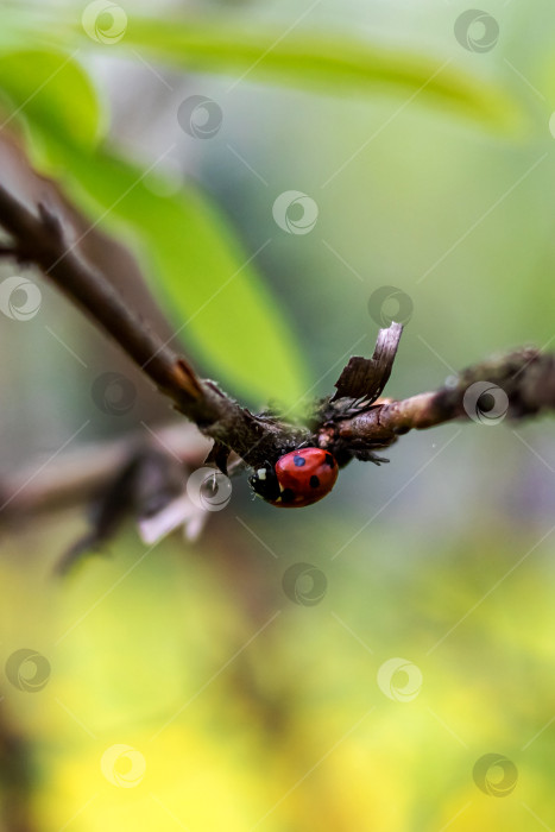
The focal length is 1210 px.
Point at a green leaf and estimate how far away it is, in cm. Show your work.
Position in the image: (317, 63)
Edge pixels: (89, 42), (513, 102)
Size in the image = √((513 - 89)² + (102 - 42)²) = 428 px
True size ≈ 3.2 cm
Distance = focal length · true size / size in the image = 1210 · 3.2 / 428 = 9.0 cm
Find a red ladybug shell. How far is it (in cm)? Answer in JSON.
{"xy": [304, 477], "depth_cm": 10.2}
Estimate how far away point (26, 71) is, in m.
0.088
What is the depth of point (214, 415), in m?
0.088
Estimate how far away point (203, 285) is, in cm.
9.5
